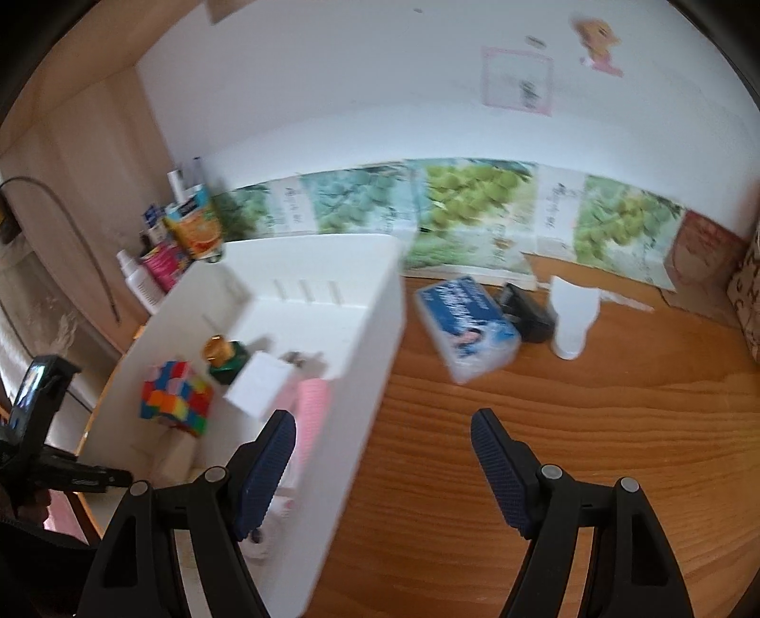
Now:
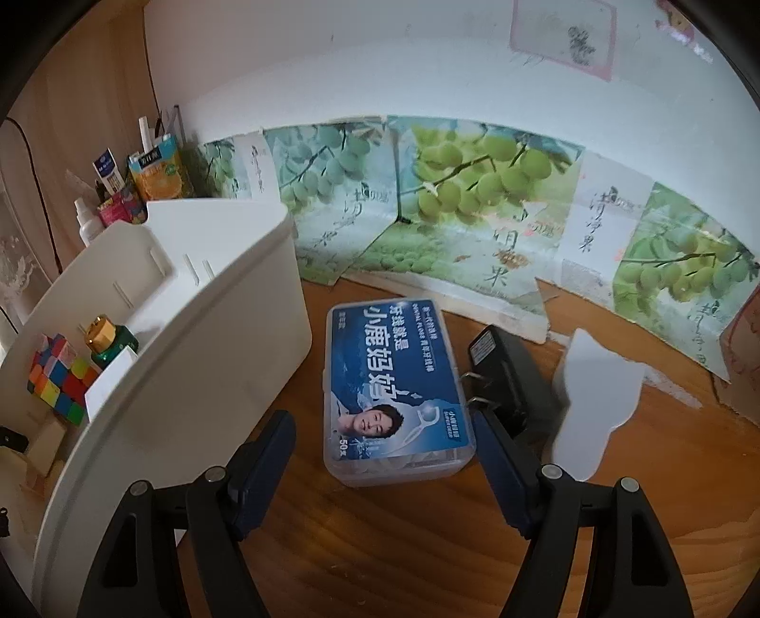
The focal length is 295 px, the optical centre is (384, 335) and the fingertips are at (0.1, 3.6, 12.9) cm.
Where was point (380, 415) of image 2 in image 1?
[470, 333]
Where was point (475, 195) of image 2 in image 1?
[472, 206]
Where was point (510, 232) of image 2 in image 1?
[499, 226]
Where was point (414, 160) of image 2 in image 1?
[427, 187]
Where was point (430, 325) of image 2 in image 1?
[475, 289]
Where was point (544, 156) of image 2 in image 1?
[512, 173]
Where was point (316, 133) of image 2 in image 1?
[350, 175]
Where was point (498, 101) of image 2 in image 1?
[478, 139]
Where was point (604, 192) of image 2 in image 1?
[555, 187]
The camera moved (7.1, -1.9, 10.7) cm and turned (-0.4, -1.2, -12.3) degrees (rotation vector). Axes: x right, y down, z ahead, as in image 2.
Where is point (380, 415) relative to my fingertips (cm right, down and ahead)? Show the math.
Same point in image 1: (470, 333)
Lens distortion: too large to triangulate
Depth by eye ≈ 11.1 cm
Right of the camera = (x - centre x) * depth / focal length = (380 - 384) * 11.1 / 295 = -0.2 cm
Down from the camera = (y - centre y) * depth / focal length = (415 - 335) * 11.1 / 295 = 3.0 cm
Offset = (right, down, depth) - fingertips = (-0.2, 3.0, 11.1) - (0.1, 3.6, 12.9) = (-0.3, -0.6, -1.8) cm
Between the fingers? maybe
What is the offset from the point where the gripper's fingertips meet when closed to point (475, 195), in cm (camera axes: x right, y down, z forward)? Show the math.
Same point in image 1: (472, 206)
Lens distortion: too large to triangulate
Depth by eye ≈ 21.3 cm
Right of the camera ≈ 7.4 cm
Down from the camera ≈ -11.4 cm
Offset = (right, down, depth) - fingertips = (7.4, -11.4, 21.3) - (0.1, 3.6, 12.9) = (7.3, -15.0, 8.4) cm
Between the fingers? no
